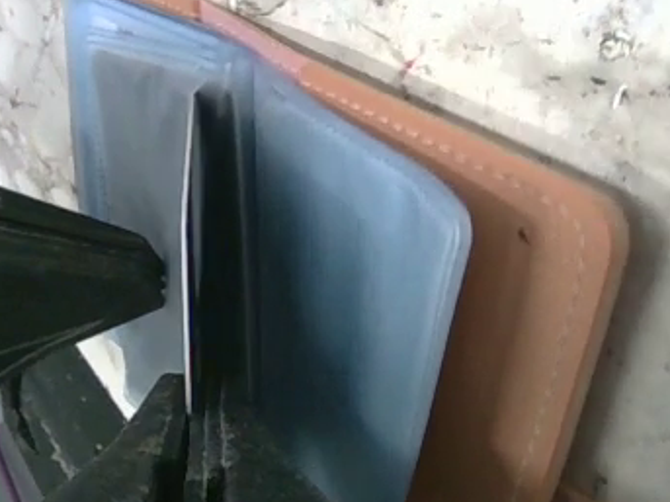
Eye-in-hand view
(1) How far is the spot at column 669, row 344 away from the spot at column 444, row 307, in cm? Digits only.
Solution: 2.7
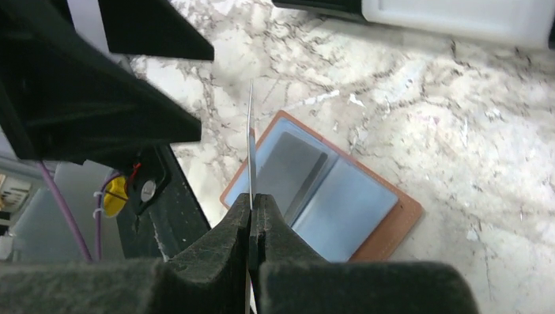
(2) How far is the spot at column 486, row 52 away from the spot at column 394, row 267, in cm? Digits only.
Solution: 23.5
